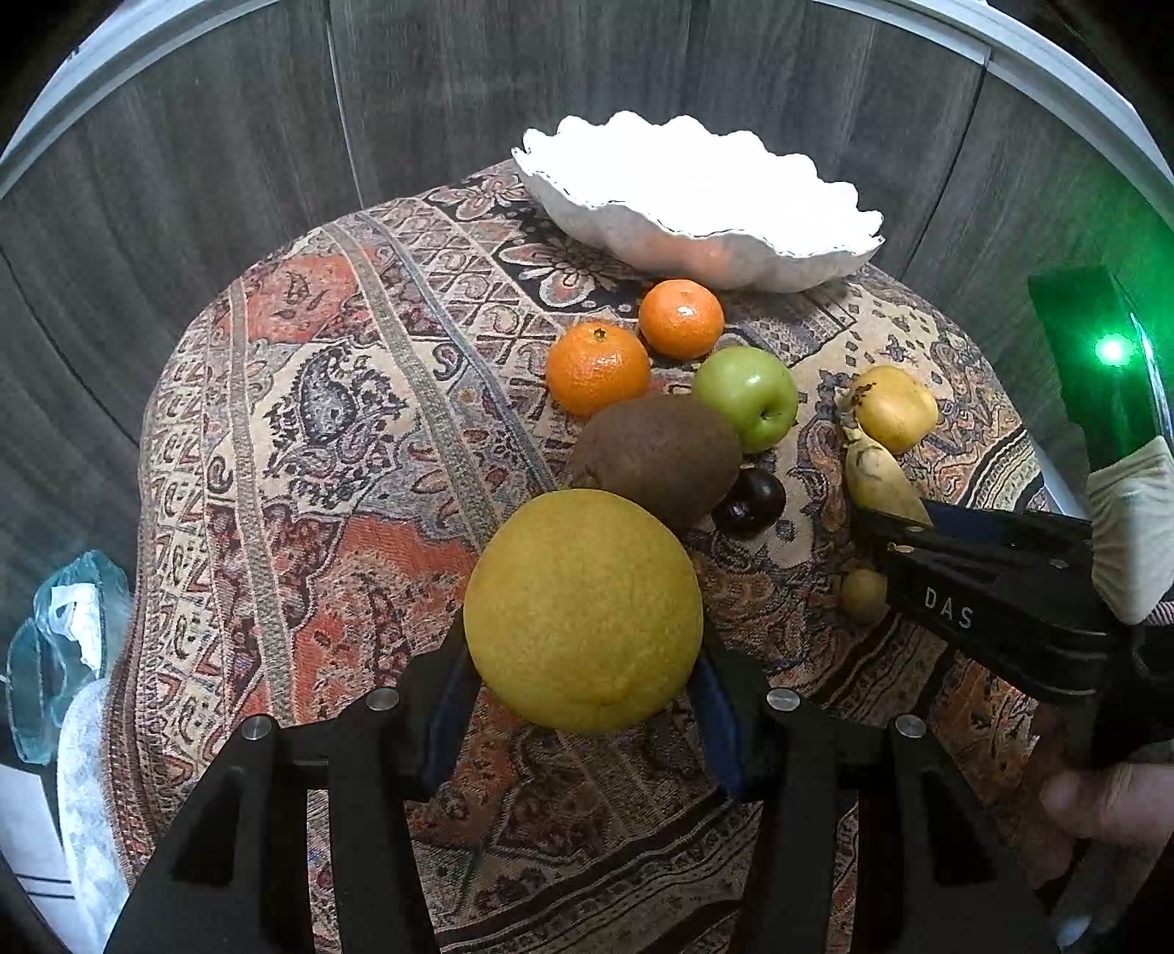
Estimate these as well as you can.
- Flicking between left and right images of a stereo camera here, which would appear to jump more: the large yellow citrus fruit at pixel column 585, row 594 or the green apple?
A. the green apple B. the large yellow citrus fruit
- B.
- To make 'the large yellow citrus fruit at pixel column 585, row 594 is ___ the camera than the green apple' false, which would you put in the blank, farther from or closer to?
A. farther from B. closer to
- A.
